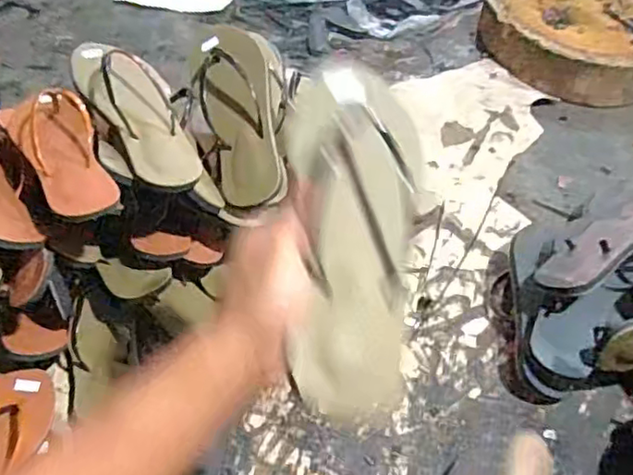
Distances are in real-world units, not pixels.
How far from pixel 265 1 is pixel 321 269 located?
108.4 cm

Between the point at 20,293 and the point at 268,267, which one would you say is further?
the point at 20,293

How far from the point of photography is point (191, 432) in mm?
347

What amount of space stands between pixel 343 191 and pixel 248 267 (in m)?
0.09

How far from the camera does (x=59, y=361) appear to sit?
708 millimetres

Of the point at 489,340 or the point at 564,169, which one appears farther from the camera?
the point at 564,169

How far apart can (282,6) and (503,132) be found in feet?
1.91

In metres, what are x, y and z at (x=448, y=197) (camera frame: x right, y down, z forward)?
(0.191, -0.058, 0.924)

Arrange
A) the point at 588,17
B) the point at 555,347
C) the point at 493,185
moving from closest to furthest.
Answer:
the point at 555,347 → the point at 493,185 → the point at 588,17

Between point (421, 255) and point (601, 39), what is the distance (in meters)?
0.58

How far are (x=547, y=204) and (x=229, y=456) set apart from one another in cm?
58.6

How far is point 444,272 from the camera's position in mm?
837

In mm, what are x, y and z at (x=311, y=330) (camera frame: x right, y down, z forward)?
(-3, 56, 381)

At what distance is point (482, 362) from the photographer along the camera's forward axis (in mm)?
752

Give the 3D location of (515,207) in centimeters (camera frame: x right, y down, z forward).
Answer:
(28.8, -4.4, 93.1)

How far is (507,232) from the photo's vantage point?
88.5cm

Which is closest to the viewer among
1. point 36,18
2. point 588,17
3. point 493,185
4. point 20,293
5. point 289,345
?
point 289,345

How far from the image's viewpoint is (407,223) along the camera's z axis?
40.5 centimetres

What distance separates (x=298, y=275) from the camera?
0.39 m

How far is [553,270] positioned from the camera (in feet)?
2.46

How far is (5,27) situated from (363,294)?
1186mm

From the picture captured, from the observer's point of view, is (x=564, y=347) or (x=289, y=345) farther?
(x=564, y=347)

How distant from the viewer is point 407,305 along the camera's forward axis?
79.2 centimetres
